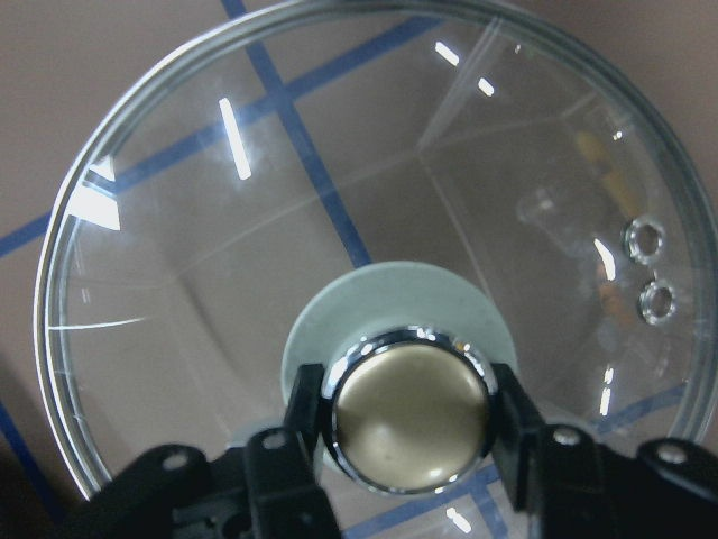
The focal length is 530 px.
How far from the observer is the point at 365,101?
24.3 cm

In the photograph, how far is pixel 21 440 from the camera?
27.3 centimetres

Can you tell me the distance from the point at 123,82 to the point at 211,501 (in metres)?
0.22

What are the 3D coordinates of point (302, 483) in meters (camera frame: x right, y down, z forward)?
(-0.011, 0.037, 0.090)

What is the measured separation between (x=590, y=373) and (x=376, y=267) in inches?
6.07

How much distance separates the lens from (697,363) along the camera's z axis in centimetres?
18.6

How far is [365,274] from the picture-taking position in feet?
0.47

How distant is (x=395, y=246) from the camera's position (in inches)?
9.88

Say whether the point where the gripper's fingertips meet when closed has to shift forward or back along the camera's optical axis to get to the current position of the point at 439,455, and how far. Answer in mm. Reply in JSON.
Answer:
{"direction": "back", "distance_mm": 37}

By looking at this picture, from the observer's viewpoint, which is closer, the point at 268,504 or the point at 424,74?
the point at 268,504

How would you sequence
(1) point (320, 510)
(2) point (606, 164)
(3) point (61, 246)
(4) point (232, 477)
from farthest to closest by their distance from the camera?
(2) point (606, 164)
(3) point (61, 246)
(4) point (232, 477)
(1) point (320, 510)

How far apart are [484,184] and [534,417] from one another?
0.474 ft

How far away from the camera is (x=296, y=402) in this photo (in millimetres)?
128

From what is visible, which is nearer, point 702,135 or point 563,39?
point 563,39

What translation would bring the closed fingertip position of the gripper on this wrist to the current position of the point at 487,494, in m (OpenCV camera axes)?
(0.048, 0.075, 0.104)

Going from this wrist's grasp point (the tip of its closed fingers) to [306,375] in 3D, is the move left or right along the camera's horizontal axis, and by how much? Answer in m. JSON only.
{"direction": "left", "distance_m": 0.028}

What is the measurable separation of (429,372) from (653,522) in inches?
2.02

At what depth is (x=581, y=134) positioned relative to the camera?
22.4 centimetres

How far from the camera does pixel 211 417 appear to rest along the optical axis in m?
0.27

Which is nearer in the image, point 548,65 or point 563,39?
point 563,39

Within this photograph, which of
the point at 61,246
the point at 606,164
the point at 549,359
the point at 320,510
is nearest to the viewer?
the point at 320,510

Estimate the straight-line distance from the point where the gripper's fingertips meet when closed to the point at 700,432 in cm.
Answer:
11.1

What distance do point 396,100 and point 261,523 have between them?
20.2 centimetres

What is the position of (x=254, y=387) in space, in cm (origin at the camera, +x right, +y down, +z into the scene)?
(-5.7, 6.0, 26.3)

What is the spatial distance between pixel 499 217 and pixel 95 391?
0.22 meters

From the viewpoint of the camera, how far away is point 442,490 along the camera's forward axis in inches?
4.90

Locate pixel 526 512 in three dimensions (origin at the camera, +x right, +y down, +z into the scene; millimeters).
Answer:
(36, 55, 118)
